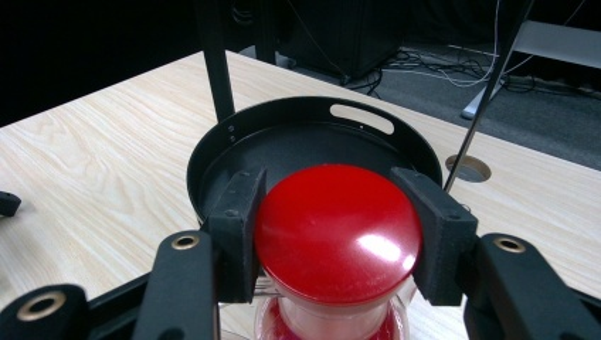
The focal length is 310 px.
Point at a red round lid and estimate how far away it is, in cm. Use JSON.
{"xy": [339, 231], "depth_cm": 7.8}
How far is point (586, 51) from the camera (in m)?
1.445
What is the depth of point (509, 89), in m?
1.813
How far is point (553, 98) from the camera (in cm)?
173.2
